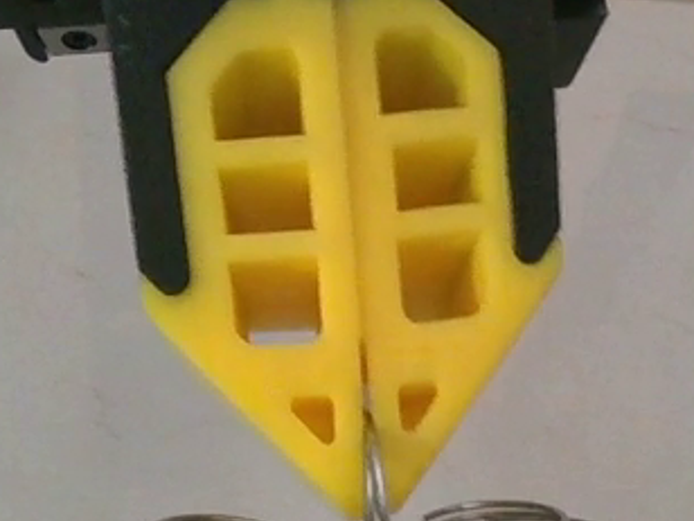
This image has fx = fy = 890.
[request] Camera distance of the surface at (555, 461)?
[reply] I'd estimate 34.3 centimetres.
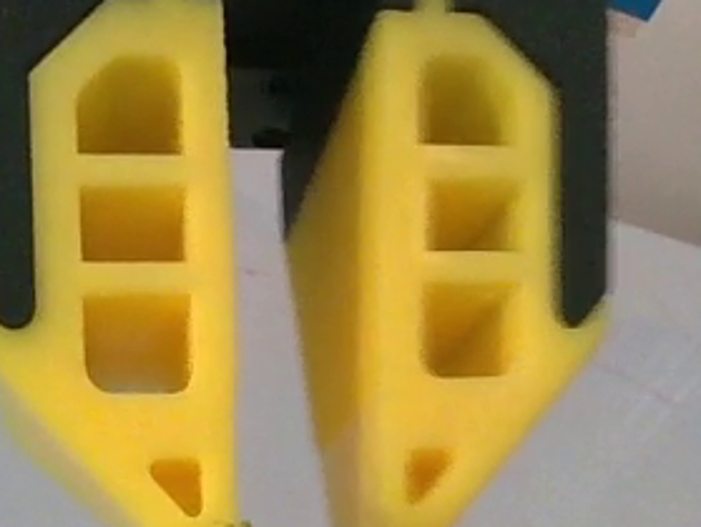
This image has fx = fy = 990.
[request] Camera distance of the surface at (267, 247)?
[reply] I'd estimate 54.3 centimetres.
